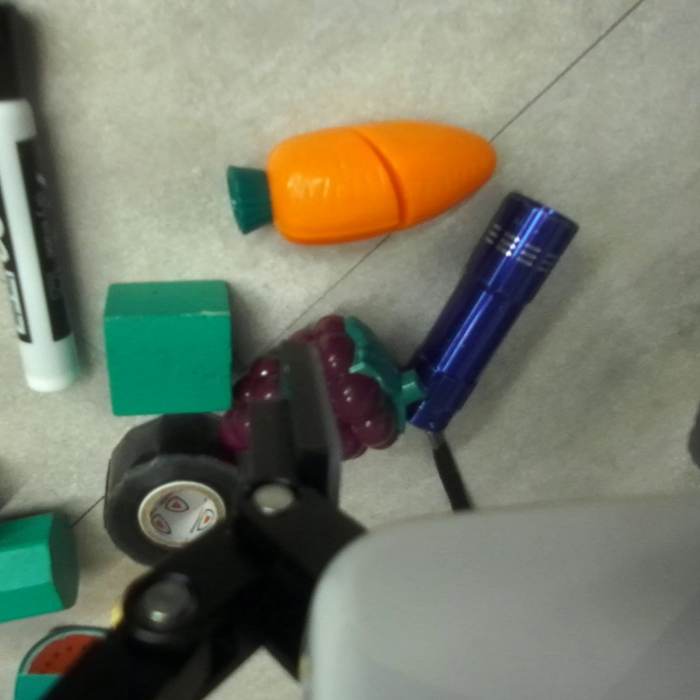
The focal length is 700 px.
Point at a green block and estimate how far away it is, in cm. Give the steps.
Location: (166, 317)
Edges: (165, 282), (170, 412)
Size in pixels = sqrt((170 - 165)**2 + (412 - 282)**2) = 130 px
Real size ~ 4.3 cm
Depth = focal length * real size / size in pixels = 700 * 4.3 / 130 = 23.2 cm
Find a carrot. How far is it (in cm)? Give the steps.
Location: (356, 181)
Edges: (231, 203), (495, 159)
Size in pixels = sqrt((495 - 231)**2 + (203 - 159)**2) = 268 px
Real size ~ 7.8 cm
Depth = focal length * real size / size in pixels = 700 * 7.8 / 268 = 20.4 cm
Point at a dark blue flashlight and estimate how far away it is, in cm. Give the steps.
Location: (529, 234)
Edges: (414, 425), (546, 206)
Size in pixels = sqrt((546 - 414)**2 + (425 - 206)**2) = 256 px
Real size ~ 8.6 cm
Depth = focal length * real size / size in pixels = 700 * 8.6 / 256 = 23.5 cm
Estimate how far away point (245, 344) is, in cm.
25.3
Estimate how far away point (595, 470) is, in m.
0.304
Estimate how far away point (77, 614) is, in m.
0.315
